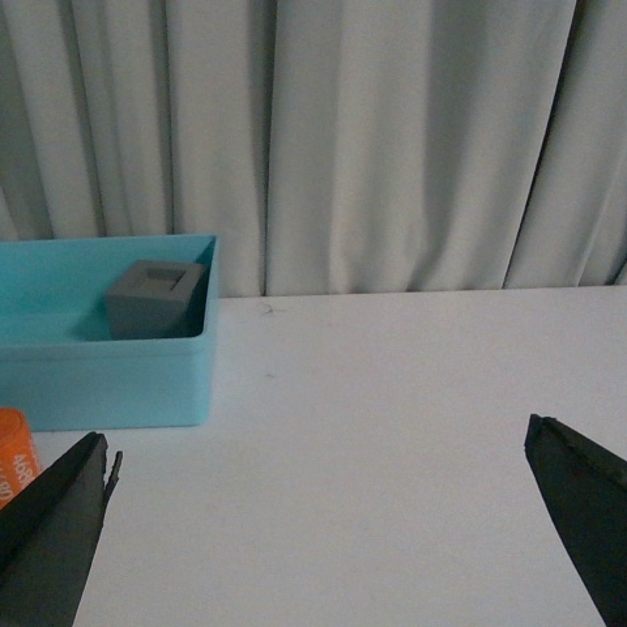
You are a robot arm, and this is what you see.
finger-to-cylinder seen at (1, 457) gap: 32.6 centimeters
